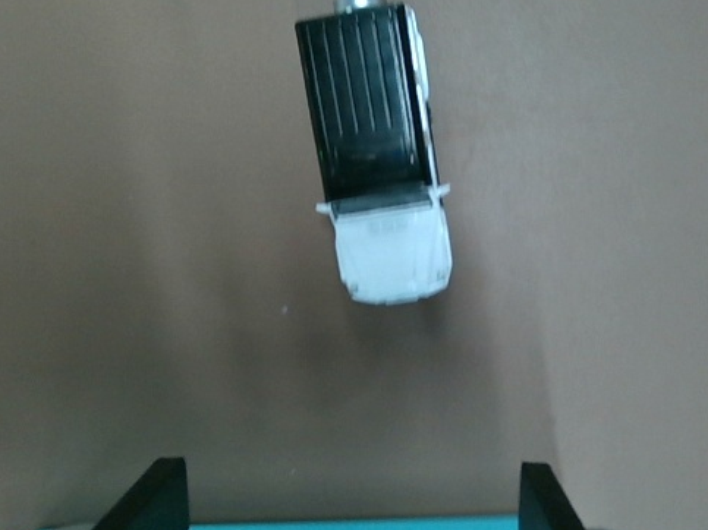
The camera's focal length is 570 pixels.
Give the depth of the toy @ x=378, y=151 relative to the camera. Report lengths in m. No need to be exact. Number only. 0.22
Of the two, pixel x=638, y=148 and pixel x=60, y=349, which is closest to the camera? pixel x=638, y=148
Calculate the distance from pixel x=358, y=403 to the toy @ x=378, y=151. Report lengths in m. No need to be exact. Number only. 0.14
I'd like to know the distance between pixel x=69, y=316 and pixel x=458, y=116. Report lengths in m. No need to be exact. Number only. 0.22
From this vantage point, how far off is pixel x=358, y=403? Report lengths in m. No need to be exact. Number only. 0.29
Tell which is farther away: pixel x=69, y=316 or pixel x=458, y=116. pixel x=69, y=316
